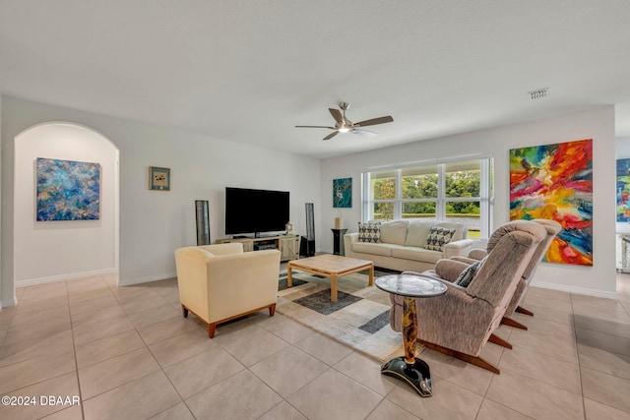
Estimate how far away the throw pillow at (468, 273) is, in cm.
211.2
